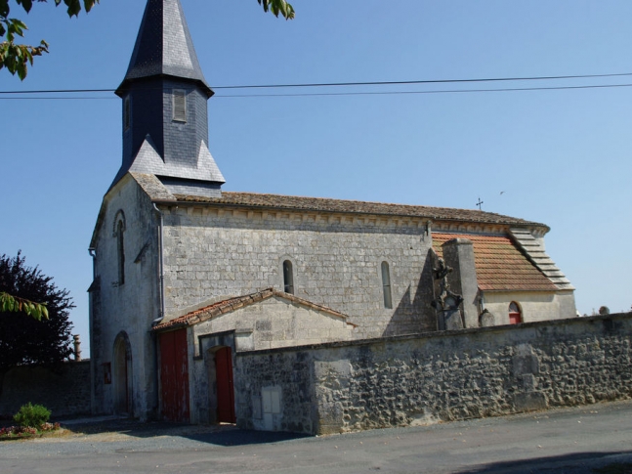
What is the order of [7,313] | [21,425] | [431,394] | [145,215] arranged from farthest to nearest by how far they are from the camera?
[7,313], [145,215], [21,425], [431,394]

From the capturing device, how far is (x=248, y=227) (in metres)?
19.2

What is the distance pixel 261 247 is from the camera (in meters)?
19.3

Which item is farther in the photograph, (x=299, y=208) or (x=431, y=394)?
(x=299, y=208)

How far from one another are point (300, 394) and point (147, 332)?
23.9 feet

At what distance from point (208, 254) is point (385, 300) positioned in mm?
6442

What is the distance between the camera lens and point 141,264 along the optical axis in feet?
61.0

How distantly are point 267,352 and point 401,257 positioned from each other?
31.9ft

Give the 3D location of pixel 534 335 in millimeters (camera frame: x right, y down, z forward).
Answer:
(4633, 2089, 13204)

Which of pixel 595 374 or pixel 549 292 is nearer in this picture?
pixel 595 374

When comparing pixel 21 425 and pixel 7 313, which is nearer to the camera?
pixel 21 425

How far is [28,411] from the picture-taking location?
623 inches

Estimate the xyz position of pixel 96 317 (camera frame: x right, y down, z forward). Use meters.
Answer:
(-8.06, 2.94, 23.05)

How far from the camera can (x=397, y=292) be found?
21.4 meters

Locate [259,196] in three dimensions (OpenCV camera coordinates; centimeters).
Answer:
(-191, -135, 2120)

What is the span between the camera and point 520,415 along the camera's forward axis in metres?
12.5

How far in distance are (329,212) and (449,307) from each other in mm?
4938

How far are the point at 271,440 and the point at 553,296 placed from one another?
15.5m

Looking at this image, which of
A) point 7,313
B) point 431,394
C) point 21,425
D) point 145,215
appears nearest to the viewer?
point 431,394

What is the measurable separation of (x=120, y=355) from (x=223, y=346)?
7.98 metres

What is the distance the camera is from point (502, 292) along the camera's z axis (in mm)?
22158

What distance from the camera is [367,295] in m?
20.7

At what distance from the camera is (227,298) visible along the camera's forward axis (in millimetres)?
18313
